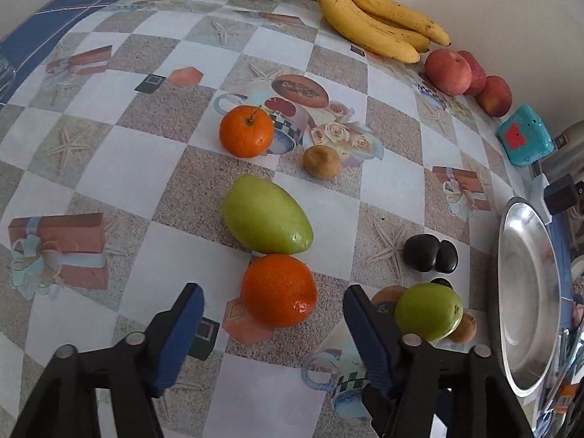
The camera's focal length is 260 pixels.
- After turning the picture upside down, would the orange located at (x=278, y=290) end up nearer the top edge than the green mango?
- Yes
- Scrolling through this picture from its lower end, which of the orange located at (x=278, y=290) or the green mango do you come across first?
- The orange
